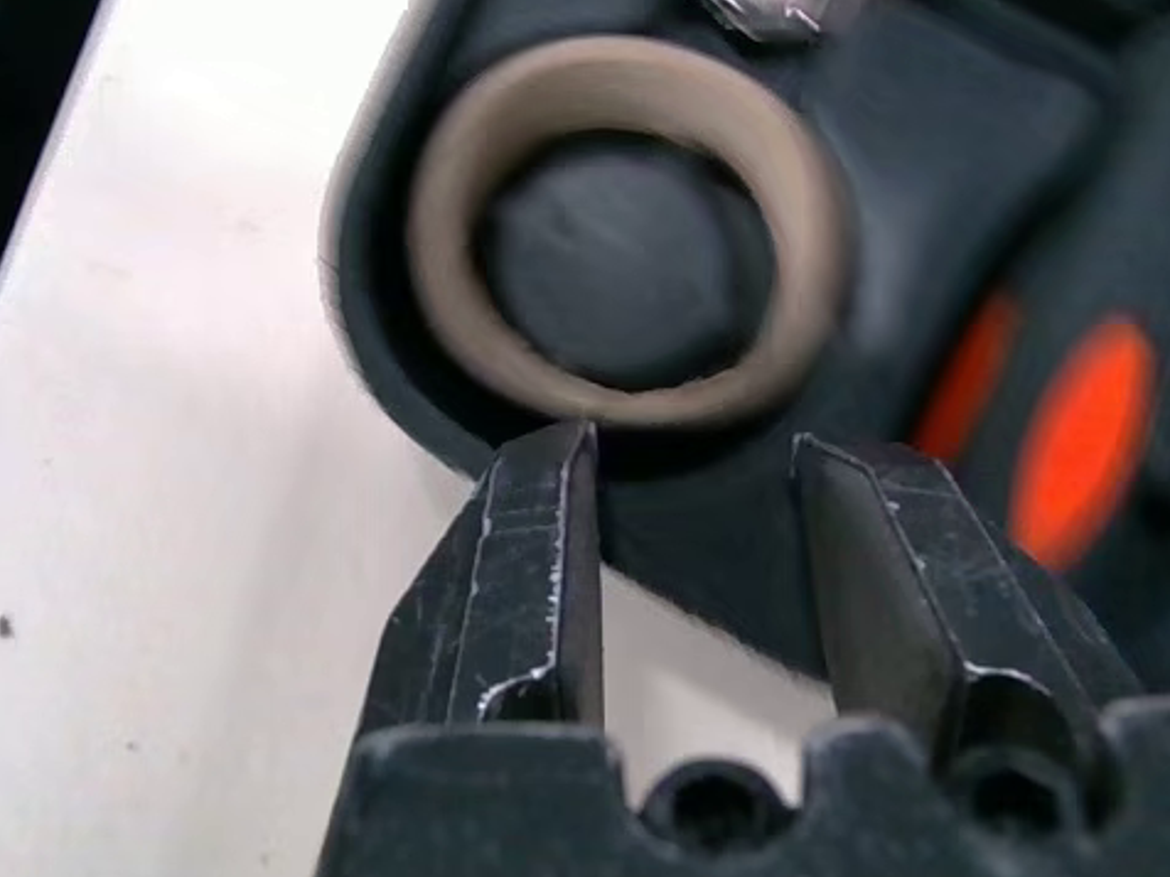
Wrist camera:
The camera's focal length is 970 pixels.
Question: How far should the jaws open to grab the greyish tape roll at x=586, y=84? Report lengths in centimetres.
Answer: 4.9

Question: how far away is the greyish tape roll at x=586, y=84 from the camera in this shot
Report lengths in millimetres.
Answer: 113

